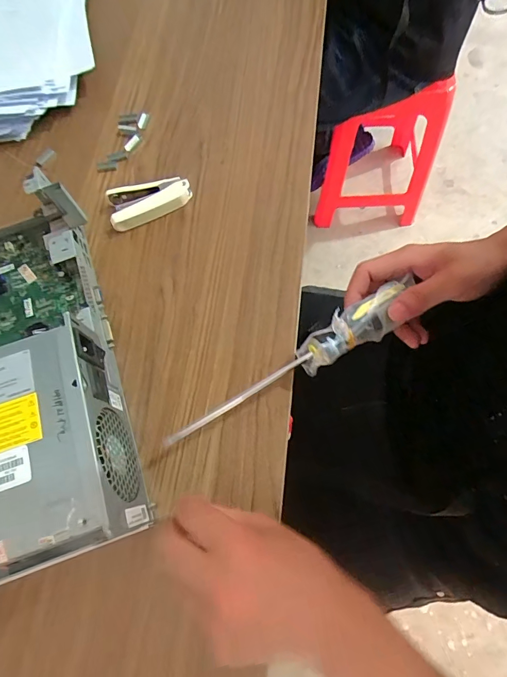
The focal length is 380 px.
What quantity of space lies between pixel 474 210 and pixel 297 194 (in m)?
1.049

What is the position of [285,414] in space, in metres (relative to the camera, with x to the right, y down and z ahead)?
(0.028, 0.068, 0.340)

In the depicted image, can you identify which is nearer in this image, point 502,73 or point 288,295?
point 288,295

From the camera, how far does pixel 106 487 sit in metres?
0.259

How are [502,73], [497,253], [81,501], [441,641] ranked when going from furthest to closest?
[502,73]
[441,641]
[497,253]
[81,501]

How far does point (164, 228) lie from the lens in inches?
16.25

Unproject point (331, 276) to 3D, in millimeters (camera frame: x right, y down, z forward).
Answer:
(238, -191, 1176)

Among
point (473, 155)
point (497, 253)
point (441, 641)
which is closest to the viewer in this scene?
point (497, 253)

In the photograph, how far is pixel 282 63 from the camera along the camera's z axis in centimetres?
50.8

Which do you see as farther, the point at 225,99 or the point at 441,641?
the point at 441,641

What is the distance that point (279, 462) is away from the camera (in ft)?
1.075

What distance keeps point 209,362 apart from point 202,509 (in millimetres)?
147

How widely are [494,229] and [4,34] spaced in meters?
1.279

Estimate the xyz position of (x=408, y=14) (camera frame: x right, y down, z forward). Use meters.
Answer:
(0.286, -0.596, 0.705)

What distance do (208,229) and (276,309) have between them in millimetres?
115

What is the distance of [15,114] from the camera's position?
1.431 feet

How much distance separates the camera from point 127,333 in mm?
378

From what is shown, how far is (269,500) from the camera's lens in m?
0.316

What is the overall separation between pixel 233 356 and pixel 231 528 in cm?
16.3

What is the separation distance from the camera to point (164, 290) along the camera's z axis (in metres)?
0.390

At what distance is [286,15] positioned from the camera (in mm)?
551

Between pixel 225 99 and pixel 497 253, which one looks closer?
pixel 497 253

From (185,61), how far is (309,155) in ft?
0.776
